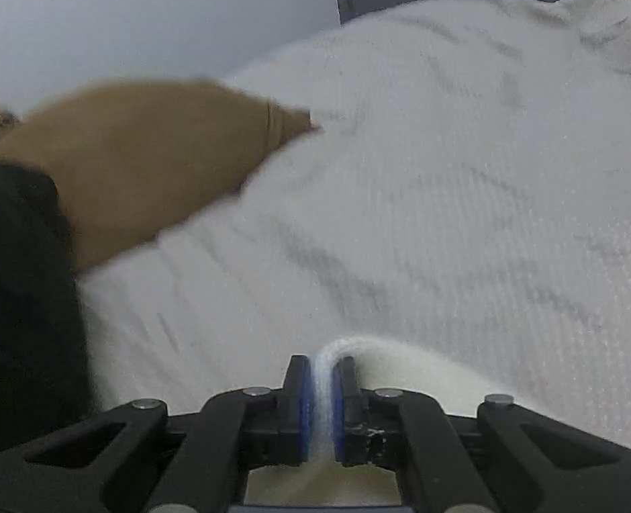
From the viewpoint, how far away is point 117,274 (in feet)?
0.98

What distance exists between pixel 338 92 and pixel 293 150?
0.11 meters

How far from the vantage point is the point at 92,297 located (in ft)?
0.93

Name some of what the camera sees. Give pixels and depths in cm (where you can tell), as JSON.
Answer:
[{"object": "sweater", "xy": [411, 373]}, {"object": "pale grey cover", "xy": [525, 205], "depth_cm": 28.0}, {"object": "brown garment", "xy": [149, 166], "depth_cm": 34.0}]

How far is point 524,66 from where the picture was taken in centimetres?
43.3

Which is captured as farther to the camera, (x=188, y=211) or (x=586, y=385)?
(x=188, y=211)

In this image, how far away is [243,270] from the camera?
277 mm

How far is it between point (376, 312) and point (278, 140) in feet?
0.62

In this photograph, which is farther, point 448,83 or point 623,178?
point 448,83

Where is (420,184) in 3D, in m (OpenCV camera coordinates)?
(0.067, -0.046, 0.312)

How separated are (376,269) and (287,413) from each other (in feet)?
0.53

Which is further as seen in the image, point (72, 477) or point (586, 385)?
point (586, 385)

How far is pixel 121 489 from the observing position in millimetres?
69

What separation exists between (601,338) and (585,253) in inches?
2.25

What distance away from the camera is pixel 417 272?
254 mm

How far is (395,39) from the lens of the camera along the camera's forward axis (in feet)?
1.76

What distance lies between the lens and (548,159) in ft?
1.02

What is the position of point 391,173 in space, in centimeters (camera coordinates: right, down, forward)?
(5.0, -5.5, 32.7)
